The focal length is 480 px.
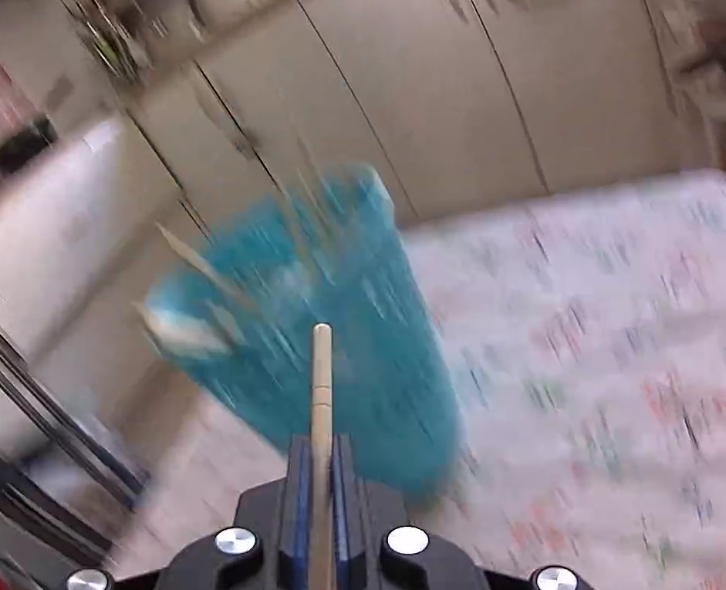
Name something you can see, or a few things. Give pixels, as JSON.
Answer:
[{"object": "chopstick", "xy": [320, 388]}]

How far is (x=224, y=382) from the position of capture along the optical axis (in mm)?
194

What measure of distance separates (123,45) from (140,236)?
2.976 feet

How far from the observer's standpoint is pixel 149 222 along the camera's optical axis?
1376 millimetres

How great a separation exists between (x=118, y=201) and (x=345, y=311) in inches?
52.95

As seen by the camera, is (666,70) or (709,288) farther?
(666,70)

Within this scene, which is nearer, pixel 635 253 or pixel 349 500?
pixel 349 500

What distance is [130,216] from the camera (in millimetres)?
1315

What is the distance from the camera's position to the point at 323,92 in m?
1.132

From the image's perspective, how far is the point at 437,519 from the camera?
0.238 metres

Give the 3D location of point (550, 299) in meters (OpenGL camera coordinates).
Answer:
(0.137, -0.002, -0.329)

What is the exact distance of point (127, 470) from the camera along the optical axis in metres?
0.718

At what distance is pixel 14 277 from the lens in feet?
3.163

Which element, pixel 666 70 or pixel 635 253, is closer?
pixel 635 253

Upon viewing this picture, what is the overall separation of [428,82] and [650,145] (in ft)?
1.787

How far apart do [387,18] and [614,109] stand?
54.5 cm

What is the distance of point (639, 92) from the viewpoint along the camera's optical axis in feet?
2.796

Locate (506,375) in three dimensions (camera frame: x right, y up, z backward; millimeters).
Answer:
(94, -51, -297)
